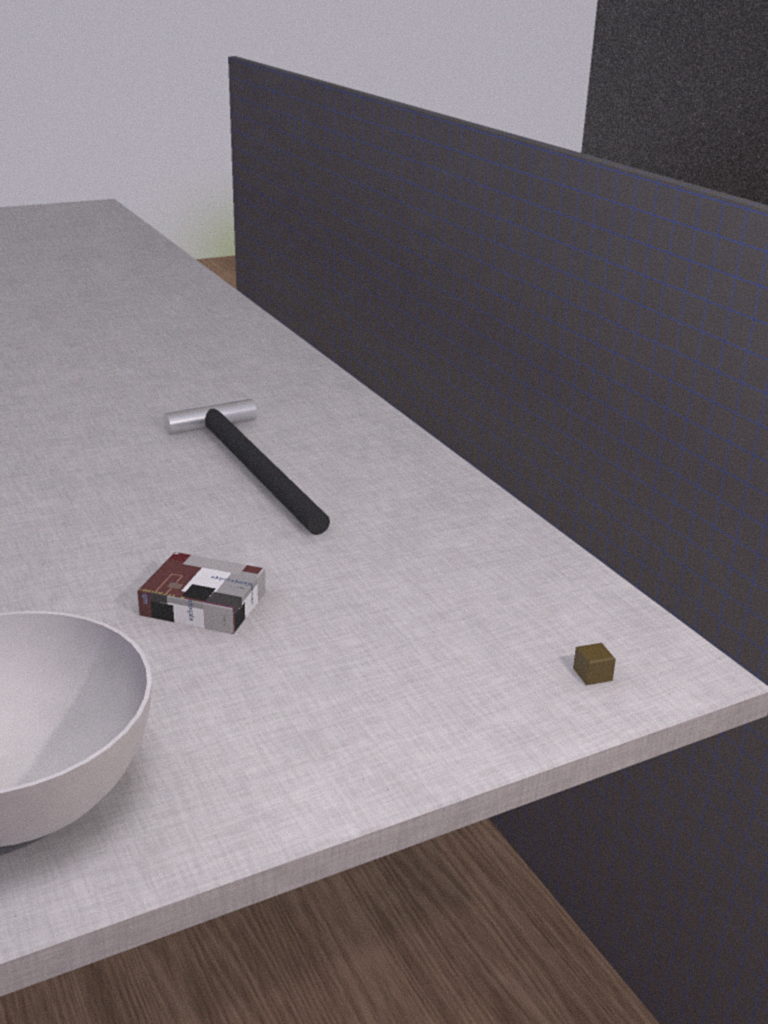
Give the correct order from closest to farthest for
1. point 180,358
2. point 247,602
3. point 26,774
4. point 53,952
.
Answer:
point 53,952, point 26,774, point 247,602, point 180,358

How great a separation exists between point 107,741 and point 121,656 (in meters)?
0.06

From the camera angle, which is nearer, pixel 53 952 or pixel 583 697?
pixel 53 952

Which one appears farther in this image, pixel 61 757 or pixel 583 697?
pixel 583 697

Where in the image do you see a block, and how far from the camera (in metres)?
(594, 663), 0.884 metres

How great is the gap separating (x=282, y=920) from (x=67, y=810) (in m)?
1.23

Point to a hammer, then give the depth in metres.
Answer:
(249, 455), 1.216 metres

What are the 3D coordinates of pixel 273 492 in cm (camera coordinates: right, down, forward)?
(-11.7, -2.1, 116.0)

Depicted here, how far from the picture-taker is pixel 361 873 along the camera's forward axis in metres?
1.90

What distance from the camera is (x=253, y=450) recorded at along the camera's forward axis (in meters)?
1.22

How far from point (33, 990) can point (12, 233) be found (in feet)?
4.51

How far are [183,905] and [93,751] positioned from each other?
0.489 ft

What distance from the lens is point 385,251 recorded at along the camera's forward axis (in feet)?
6.42

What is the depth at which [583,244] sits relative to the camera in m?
1.46

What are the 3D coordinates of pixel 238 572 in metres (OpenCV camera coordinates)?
(-0.131, 0.054, 0.985)

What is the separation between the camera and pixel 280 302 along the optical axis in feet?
8.04

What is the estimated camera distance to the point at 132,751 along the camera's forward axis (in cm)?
71.5

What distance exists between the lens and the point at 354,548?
108.4 centimetres

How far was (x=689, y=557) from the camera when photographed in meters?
1.39
